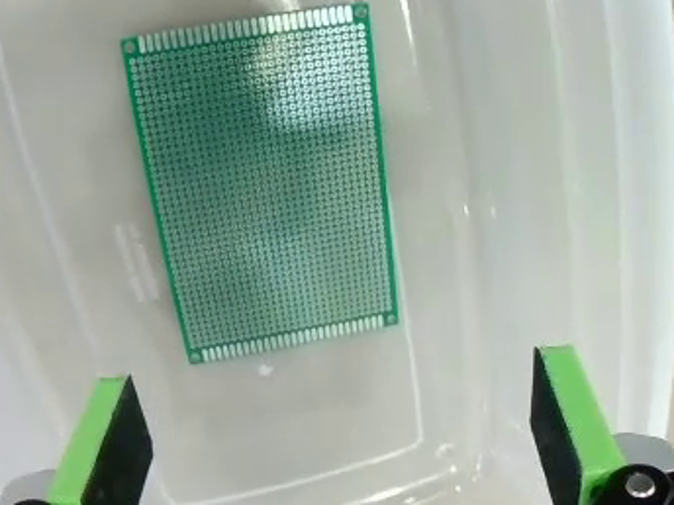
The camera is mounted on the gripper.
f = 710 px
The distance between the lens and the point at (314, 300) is ten inches.
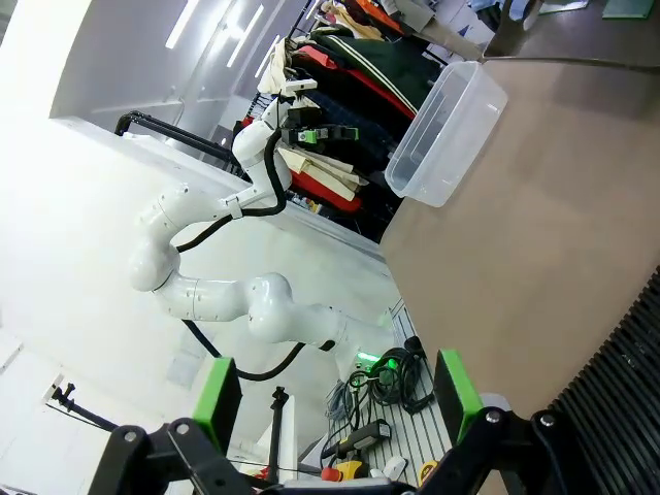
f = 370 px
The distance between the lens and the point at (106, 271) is seventy-eight inches.
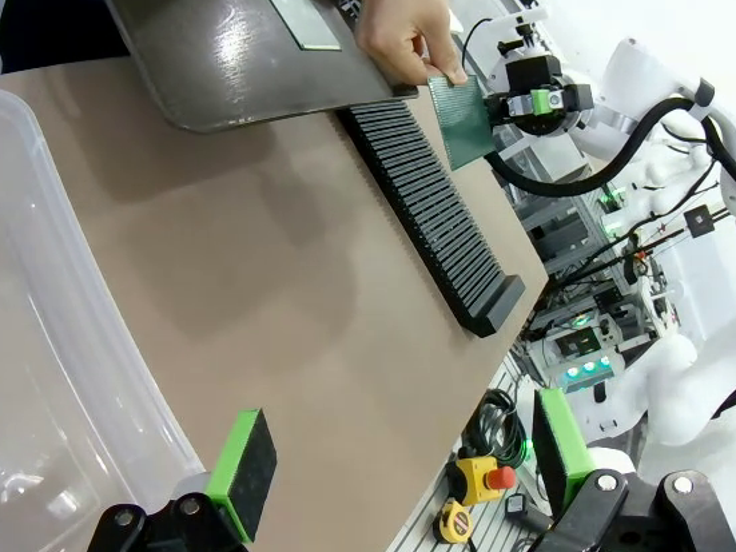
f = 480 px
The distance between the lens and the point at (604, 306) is one hundred one inches.
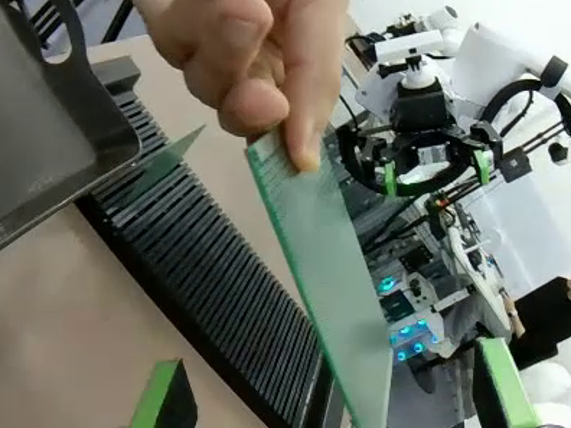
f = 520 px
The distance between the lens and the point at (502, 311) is one hundred one inches.
